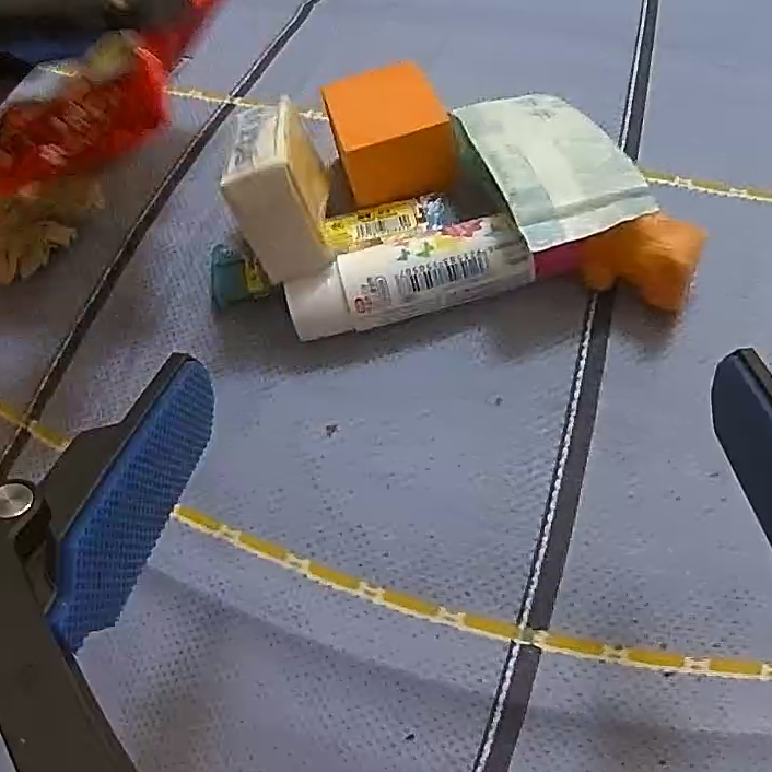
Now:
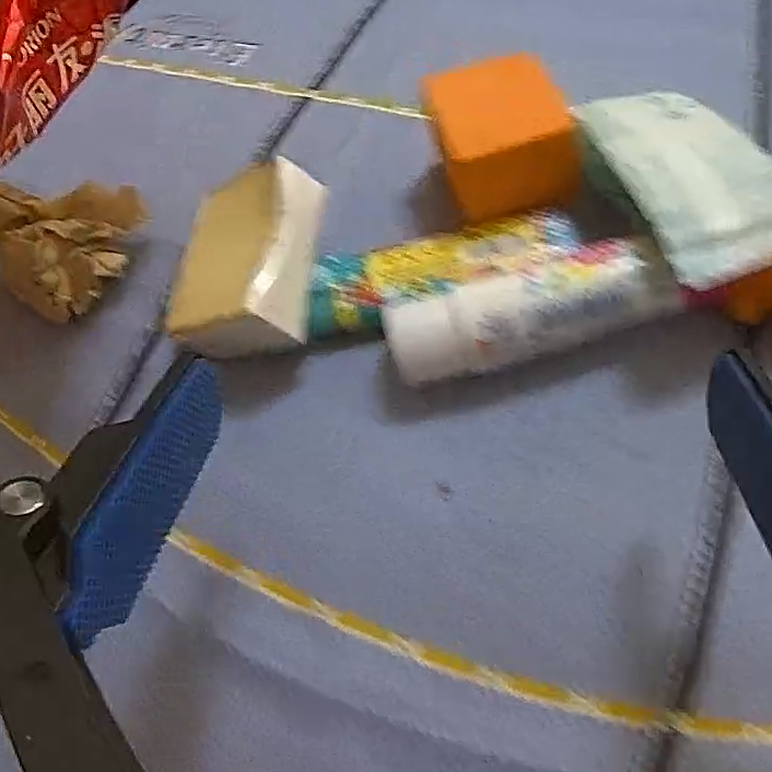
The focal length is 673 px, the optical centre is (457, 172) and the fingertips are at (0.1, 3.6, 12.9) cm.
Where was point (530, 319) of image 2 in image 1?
[403, 283]
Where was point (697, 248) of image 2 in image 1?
[545, 222]
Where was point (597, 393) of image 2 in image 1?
[464, 348]
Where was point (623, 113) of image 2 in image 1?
[497, 112]
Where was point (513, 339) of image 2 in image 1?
[387, 301]
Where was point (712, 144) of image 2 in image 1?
[570, 137]
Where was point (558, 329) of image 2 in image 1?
[425, 292]
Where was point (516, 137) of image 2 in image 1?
[395, 132]
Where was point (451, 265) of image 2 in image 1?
[343, 241]
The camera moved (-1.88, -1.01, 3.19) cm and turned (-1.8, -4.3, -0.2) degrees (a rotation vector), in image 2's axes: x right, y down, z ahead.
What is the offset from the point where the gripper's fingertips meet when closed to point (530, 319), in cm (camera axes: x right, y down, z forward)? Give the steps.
Match in image 1: (403, 283)
Lens distortion: small
Without the rotation = (403, 283) rotated by (1.8, 4.3, 0.2) degrees = (453, 261)
Disparity in x = 453 - 530 = -77 px
Pixels from centre = 453 - 457 = -4 px
Depth = (focal length * move right - pixels from centre * move ahead) / disparity = (673 * (-1.88) - (-4) * 3.19) / (-77) = (-1265.24 - (-12.76)) / (-77) = -1252.48 / (-77) = 16.3 cm
Right of the camera = (x - centre x) * depth / focal length = (530 - 457) * 16.3 / 673 = 1.8 cm
Down from the camera = (y - centre y) * depth / focal length = (319 - 172) * 16.3 / 673 = 3.6 cm
From the fingertips = (right, down, depth) - fingertips = (1.8, 3.6, 16.3) - (0.1, 3.6, 12.9) = (1.7, 0.0, 3.4) cm
Between the fingers? no
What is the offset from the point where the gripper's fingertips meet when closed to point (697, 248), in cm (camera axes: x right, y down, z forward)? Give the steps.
Match in image 1: (545, 222)
Lens distortion: too large to triangulate
Depth: about 14.8 cm
Right of the camera: about 5.6 cm
Down from the camera: about 1.8 cm
From the fingertips = (right, down, depth) - fingertips = (5.6, 1.8, 14.8) - (0.1, 3.6, 12.9) = (5.5, -1.8, 1.9) cm
Between the fingers? no
